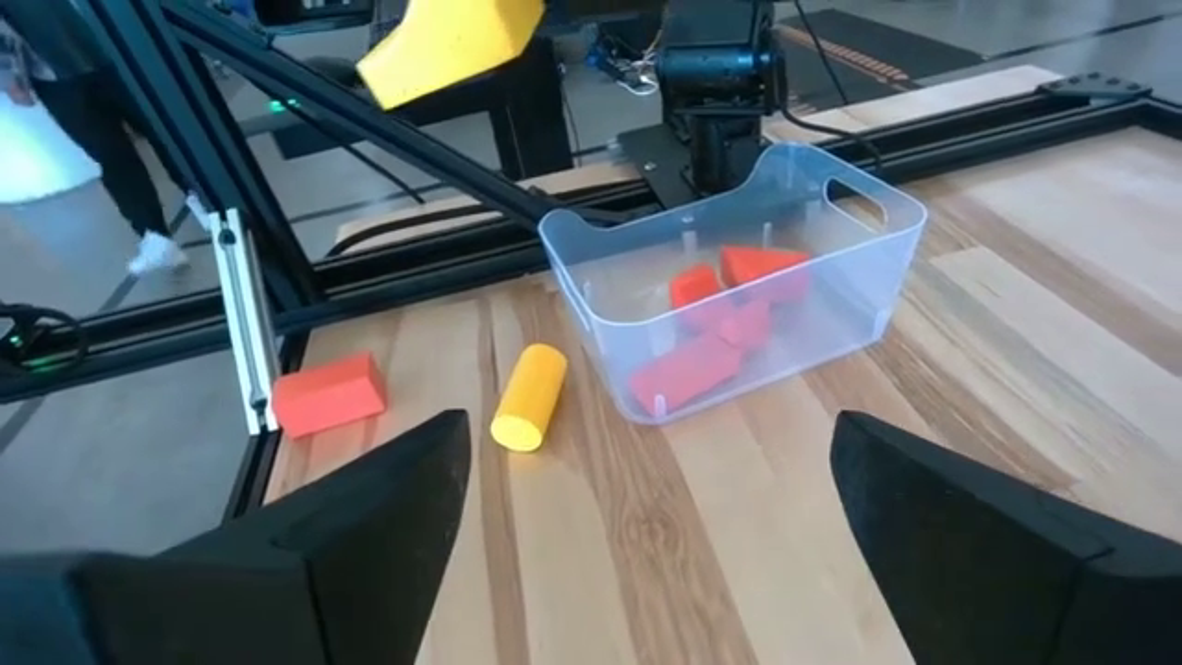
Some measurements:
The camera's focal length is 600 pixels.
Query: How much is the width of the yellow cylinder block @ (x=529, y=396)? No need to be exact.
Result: 3 cm
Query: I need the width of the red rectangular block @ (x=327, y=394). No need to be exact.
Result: 4 cm
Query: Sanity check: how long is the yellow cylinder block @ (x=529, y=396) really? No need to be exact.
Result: 7 cm
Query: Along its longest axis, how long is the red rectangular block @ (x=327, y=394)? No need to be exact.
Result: 7 cm
